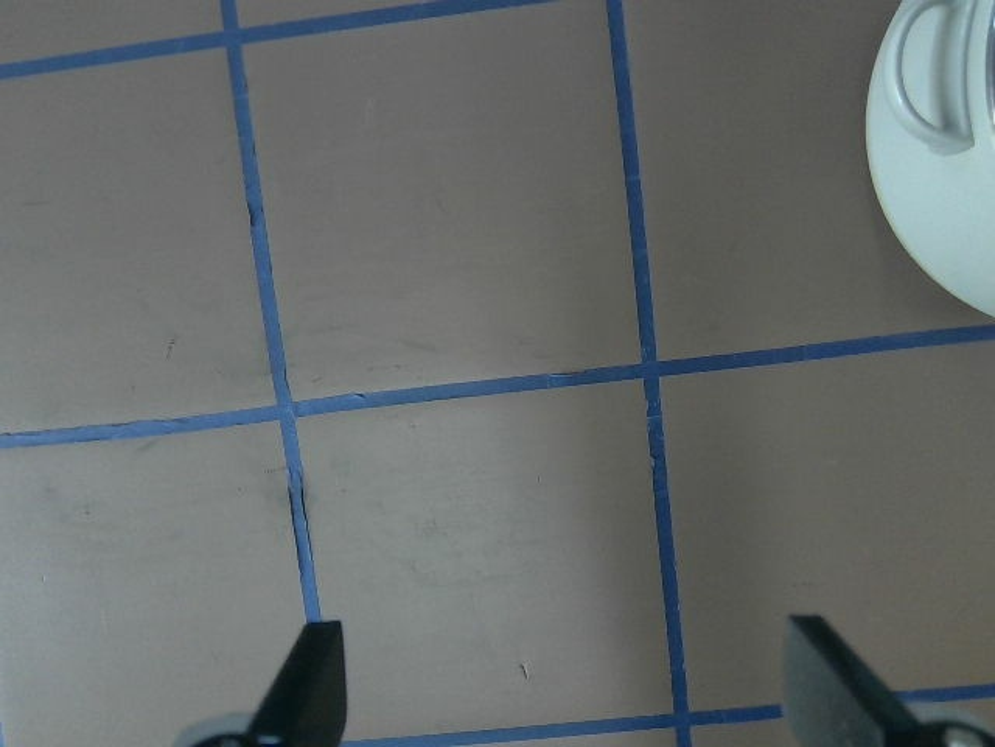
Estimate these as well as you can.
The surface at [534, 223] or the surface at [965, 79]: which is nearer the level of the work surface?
The surface at [534, 223]
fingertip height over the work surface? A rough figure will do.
31 centimeters
